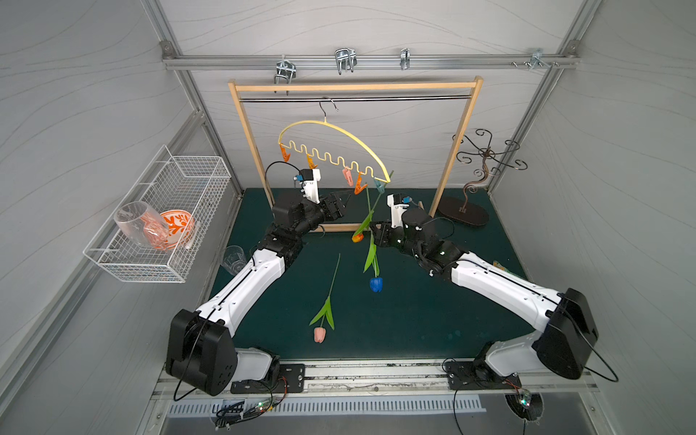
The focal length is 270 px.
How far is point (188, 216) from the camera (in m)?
0.674
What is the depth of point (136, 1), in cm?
70.5
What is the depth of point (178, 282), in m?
0.608
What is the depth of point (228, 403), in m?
0.733
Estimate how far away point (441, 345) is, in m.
0.814
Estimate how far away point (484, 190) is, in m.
1.273
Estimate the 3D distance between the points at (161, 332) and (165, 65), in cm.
78.8
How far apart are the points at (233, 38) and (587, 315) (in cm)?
108.4
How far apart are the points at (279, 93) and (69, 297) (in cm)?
65.0
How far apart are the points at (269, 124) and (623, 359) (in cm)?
127.0
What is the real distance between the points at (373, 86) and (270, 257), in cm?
45.8
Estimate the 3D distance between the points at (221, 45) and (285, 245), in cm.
68.2
